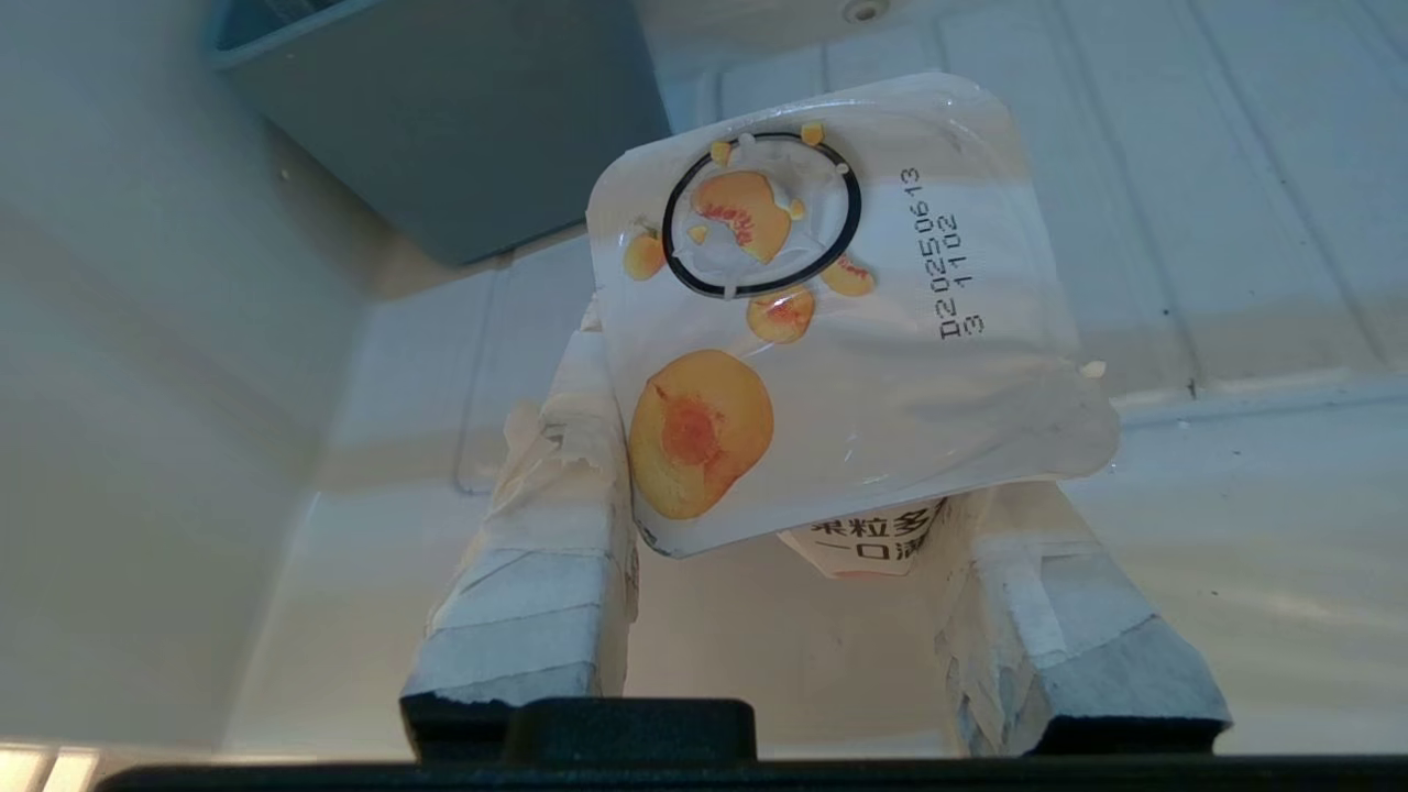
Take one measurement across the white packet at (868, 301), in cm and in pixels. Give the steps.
Real span: about 6.2 cm
Opposite edges: (607, 354), (1052, 264)
Apparent span = sqrt((1052 - 607)^2 + (354 - 264)^2) = 454 px
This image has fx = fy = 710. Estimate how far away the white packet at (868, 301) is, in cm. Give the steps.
Depth = focal length * real span / apparent span = 710 * 6.2 / 454 = 9.7 cm
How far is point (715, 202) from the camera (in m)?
0.103
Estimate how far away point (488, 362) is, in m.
0.252
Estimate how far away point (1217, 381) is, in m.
0.186
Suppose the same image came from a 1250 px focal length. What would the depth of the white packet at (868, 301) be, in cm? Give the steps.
Depth = focal length * real span / apparent span = 1250 * 6.2 / 454 = 17.1 cm
